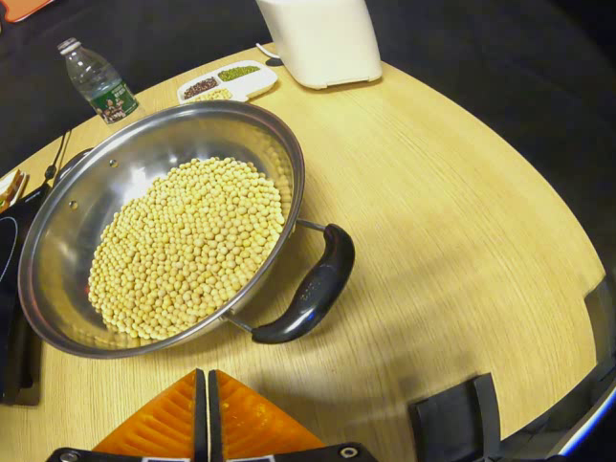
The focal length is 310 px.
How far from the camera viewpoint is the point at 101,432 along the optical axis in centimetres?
14.5

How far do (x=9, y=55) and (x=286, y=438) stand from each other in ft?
2.815

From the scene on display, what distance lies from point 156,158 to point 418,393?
0.327m

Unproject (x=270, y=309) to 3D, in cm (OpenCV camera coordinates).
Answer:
(-2.4, 6.1, 20.4)

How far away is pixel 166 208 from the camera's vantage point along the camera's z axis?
261 mm

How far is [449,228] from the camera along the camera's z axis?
221mm

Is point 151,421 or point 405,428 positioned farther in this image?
point 405,428

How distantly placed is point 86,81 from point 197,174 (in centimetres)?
22.8

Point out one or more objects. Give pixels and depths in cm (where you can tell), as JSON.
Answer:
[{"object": "white toaster", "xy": [319, 35], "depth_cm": 29.9}, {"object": "water bottle", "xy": [98, 88]}, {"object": "black clamp", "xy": [452, 424]}, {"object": "wooden table", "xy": [449, 208], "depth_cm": 23.2}, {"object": "sandwich plate", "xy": [3, 197], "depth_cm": 35.8}, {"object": "steel pot", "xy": [78, 208], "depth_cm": 24.7}]

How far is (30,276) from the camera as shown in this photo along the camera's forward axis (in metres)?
0.175

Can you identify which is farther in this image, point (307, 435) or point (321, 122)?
point (321, 122)

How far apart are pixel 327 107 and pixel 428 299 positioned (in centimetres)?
27.1

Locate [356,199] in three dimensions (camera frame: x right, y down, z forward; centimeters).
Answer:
(4.1, -2.9, 25.2)

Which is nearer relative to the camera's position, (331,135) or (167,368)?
(167,368)

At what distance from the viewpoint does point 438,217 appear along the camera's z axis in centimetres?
22.8

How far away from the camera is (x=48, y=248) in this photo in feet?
0.686

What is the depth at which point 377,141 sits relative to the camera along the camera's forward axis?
293 mm

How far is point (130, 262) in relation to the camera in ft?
0.756
